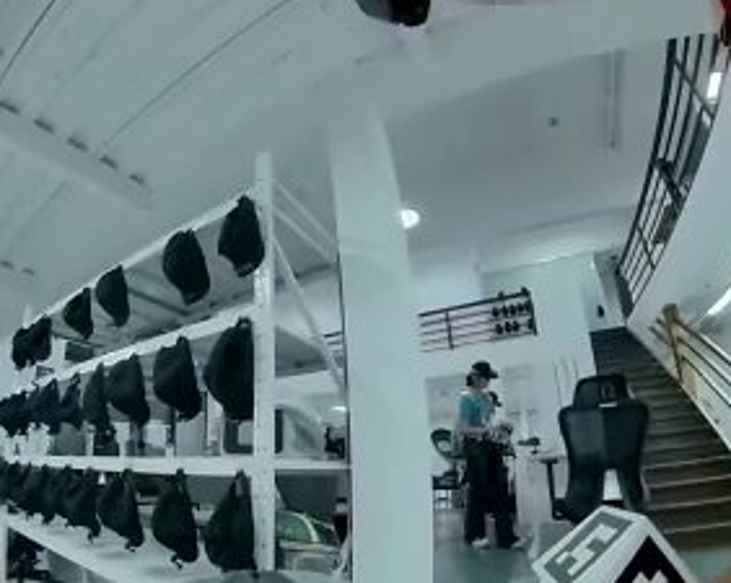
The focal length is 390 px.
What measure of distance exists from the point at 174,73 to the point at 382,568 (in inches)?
98.12

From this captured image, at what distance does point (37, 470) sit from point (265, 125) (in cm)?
230.3

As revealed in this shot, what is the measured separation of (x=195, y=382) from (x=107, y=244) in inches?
109.28

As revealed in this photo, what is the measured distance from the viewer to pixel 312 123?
7.835 feet

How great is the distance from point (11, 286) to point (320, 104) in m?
3.515

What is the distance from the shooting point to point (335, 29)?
6.174 feet

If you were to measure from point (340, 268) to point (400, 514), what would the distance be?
96.1cm

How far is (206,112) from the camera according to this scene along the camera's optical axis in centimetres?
215.3

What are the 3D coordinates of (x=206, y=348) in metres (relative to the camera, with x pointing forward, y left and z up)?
(1.203, 0.517, -0.177)

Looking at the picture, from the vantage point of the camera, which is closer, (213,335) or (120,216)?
(213,335)

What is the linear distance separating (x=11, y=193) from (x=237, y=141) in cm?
177.9

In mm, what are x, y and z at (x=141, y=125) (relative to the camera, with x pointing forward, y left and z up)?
(2100, 1269, 1074)

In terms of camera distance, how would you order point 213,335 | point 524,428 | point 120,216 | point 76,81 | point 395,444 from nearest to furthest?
point 213,335, point 395,444, point 76,81, point 120,216, point 524,428

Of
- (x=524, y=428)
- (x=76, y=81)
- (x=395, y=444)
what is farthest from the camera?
(x=524, y=428)

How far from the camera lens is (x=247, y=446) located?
1166 mm

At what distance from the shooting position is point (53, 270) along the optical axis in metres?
3.216

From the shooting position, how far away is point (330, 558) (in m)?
1.043

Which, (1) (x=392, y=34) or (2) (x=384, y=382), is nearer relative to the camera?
(2) (x=384, y=382)

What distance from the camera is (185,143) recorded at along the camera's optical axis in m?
2.325

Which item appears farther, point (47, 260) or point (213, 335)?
point (47, 260)

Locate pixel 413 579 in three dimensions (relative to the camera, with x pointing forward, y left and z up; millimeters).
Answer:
(1155, -223, -966)

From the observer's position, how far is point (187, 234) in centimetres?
127.2

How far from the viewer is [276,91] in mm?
2144
